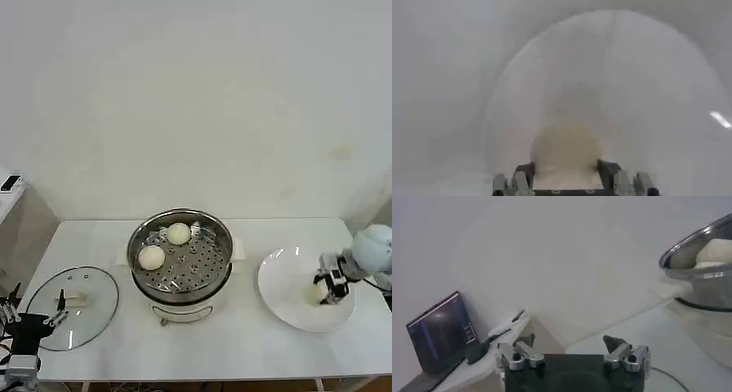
Query: If I'm looking through this camera, how far away is the plate located at (647, 85)? Answer in mm. No need to be exact.
Result: 291 millimetres
Query: camera to pixel (435, 61) distance pls
Answer in mm. No need to be exact.
Result: 256 millimetres
Query: what is distance between pixel (653, 36) and the plate located at (647, 85)
Answer in mm. No need to be exact.
Result: 58 millimetres
Query: Pixel (489, 0) further away than pixel (731, 39)?
Result: nope
Query: Kindly provide the distance between pixel (435, 61) and pixel (440, 168). Answer in mm. No need to be exact.
Result: 117 millimetres
